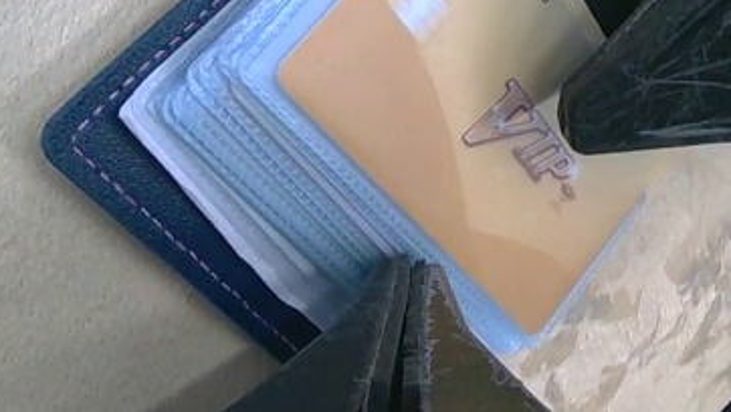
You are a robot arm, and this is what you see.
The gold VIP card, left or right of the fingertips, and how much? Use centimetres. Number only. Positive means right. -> 0.5
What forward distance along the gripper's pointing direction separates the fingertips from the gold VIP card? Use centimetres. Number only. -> 1.9
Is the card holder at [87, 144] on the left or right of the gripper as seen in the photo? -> left
